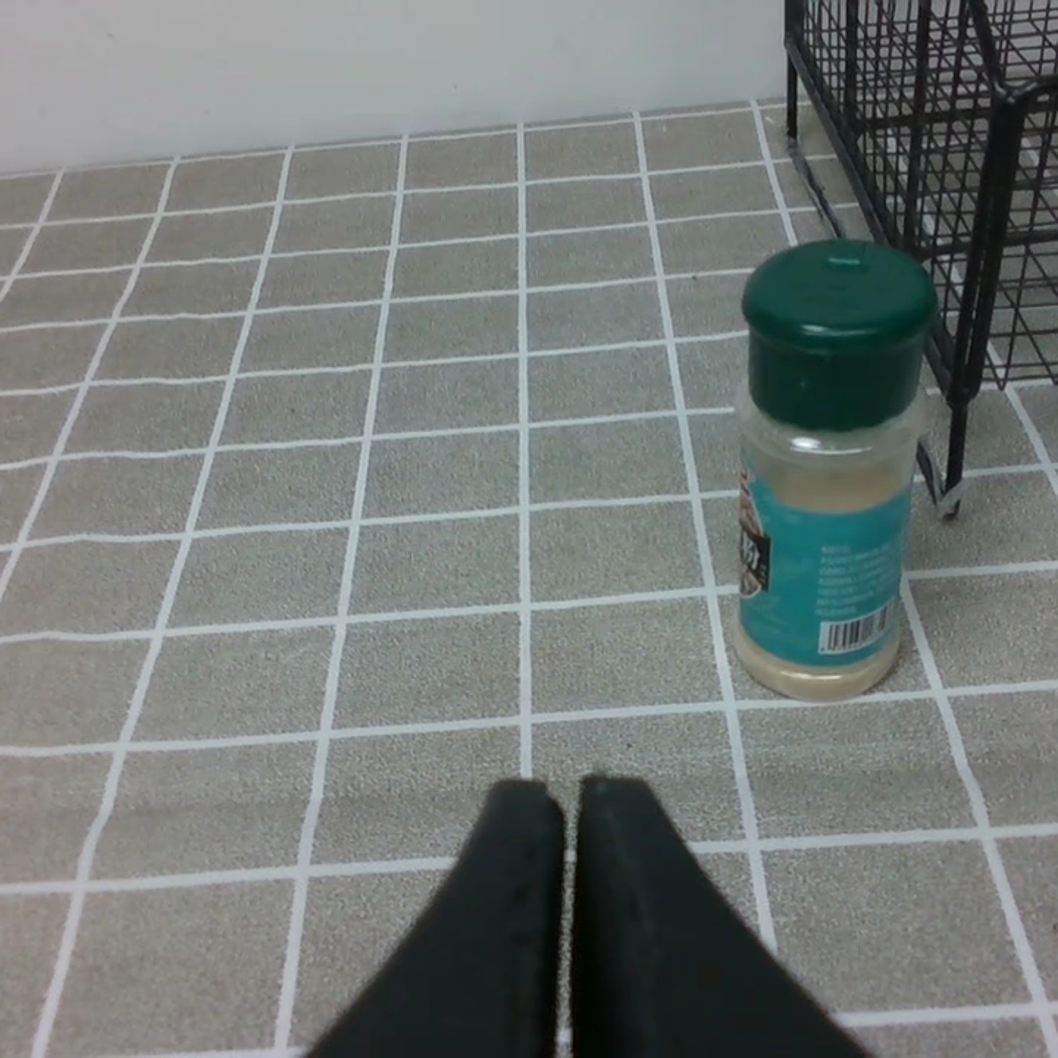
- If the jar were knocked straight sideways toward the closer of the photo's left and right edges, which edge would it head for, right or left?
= right
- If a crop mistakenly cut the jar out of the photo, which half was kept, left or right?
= left
